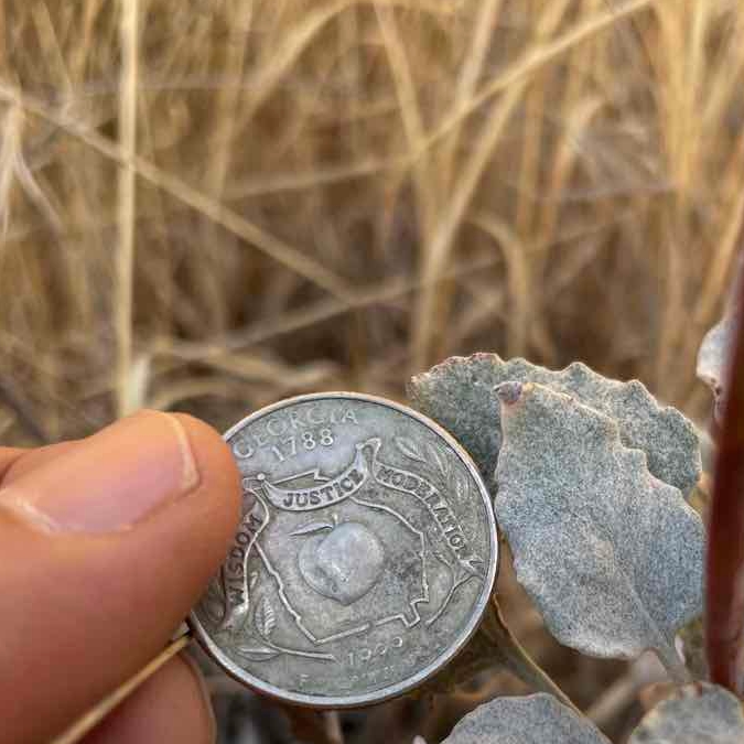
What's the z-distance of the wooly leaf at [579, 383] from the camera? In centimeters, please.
That's 13.2 centimeters.
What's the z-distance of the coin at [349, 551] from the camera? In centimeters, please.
That's 14.0 centimeters.
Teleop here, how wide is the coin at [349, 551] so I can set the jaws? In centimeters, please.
I'd say 2.5 centimeters.
